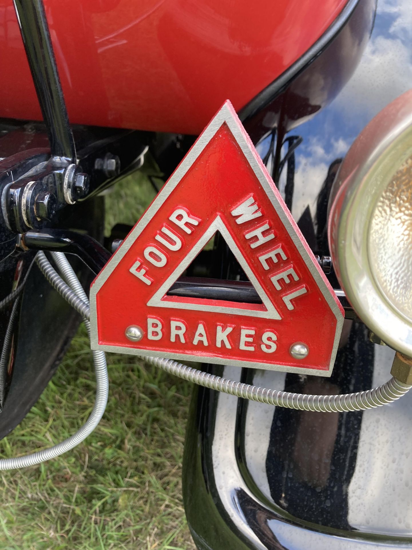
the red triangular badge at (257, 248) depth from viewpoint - 489 mm.
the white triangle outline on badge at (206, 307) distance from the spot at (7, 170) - 193 mm.
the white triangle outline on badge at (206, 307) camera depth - 521 mm.
